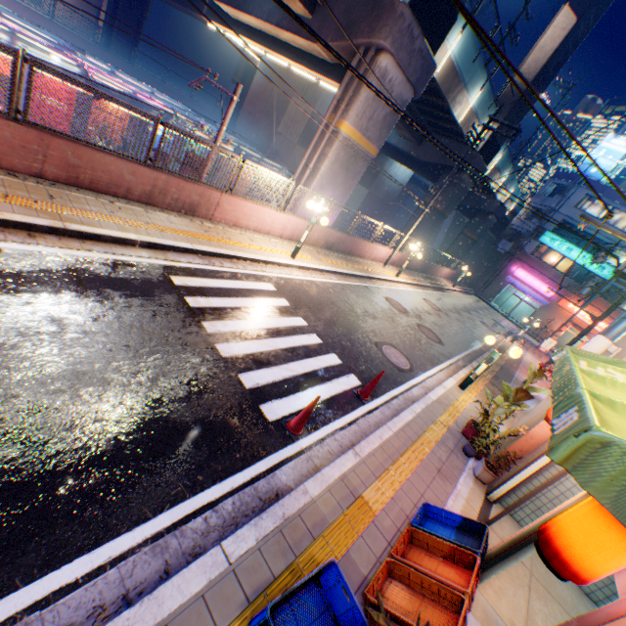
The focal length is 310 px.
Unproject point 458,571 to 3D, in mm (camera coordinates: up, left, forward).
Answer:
(-3293, -1849, 3984)

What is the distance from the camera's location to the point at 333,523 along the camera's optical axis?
4121 mm

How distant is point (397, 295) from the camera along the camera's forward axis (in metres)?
17.0

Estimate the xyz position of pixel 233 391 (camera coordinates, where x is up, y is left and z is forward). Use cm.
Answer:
(-134, 135, 532)

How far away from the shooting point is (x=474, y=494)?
626 centimetres

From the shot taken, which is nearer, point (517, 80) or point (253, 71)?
point (517, 80)

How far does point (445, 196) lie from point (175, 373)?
24875 mm

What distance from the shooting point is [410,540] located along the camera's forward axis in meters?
4.48

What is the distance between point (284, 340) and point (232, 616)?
16.5 ft

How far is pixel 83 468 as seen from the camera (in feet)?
11.0

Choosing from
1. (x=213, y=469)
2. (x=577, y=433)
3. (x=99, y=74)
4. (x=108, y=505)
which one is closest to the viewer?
(x=577, y=433)

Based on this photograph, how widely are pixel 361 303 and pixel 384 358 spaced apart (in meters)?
3.49

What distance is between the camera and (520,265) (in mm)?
36688

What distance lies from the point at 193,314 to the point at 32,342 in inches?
103

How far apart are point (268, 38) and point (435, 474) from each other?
2185 centimetres

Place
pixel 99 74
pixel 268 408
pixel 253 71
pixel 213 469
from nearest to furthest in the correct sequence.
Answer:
pixel 213 469 → pixel 268 408 → pixel 99 74 → pixel 253 71

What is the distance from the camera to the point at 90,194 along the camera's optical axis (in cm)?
757

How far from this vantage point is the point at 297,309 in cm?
913

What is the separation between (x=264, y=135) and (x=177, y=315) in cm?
2925

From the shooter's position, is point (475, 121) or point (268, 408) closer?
point (268, 408)

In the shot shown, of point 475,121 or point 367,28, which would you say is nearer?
point 367,28

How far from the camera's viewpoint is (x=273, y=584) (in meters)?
3.22

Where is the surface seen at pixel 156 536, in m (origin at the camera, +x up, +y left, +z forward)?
(-2.30, 1.60, 3.21)
